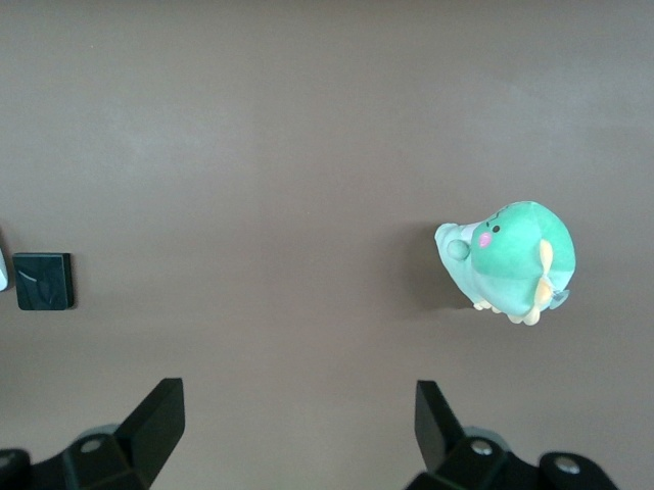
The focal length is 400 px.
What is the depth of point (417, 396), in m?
0.150
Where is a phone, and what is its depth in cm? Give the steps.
Location: (44, 281)
Opposite edges: (43, 253), (43, 309)
Span in pixels = 309 - 253 = 56 px
Actual span ~ 8.3 cm
Depth = focal length * actual span / span in pixels = 400 * 8.3 / 56 = 59.3 cm
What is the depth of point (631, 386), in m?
0.608
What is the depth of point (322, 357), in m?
0.600
